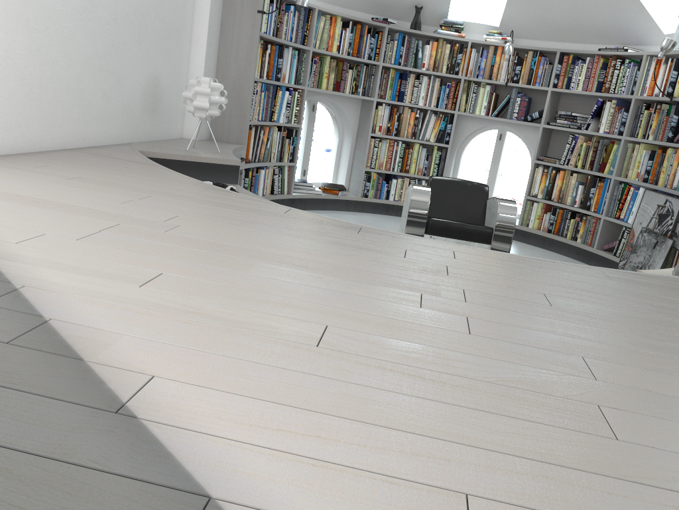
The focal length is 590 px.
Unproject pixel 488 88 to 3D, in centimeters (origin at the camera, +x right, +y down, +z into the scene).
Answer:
(164, -164, 648)

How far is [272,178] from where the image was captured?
5932 mm

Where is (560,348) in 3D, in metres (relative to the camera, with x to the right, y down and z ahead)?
(0.55, 0.28, 1.47)

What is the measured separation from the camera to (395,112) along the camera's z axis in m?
6.59

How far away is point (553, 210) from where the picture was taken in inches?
246

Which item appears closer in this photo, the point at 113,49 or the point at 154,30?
the point at 113,49

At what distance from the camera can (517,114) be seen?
637 cm

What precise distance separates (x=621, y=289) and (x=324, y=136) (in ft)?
82.2

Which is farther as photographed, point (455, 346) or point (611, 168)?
point (611, 168)

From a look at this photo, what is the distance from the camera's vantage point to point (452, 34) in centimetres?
639

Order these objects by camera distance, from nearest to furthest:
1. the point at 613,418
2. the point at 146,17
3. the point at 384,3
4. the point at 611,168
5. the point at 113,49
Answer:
1. the point at 613,418
2. the point at 113,49
3. the point at 146,17
4. the point at 611,168
5. the point at 384,3

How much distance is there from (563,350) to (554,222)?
202 inches

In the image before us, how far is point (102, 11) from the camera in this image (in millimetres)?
3506

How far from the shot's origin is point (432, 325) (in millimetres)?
1486

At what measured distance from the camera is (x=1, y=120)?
9.33 feet

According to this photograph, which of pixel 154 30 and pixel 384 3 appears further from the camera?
pixel 384 3

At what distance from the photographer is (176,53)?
180 inches

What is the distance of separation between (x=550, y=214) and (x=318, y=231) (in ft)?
15.1

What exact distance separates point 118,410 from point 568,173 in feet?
19.4

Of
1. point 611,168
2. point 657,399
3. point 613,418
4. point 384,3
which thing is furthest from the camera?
point 384,3

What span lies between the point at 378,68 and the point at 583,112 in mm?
2226

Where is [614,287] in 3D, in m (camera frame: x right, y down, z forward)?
(1.02, 0.18, 2.18)

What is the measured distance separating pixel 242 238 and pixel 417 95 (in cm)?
501
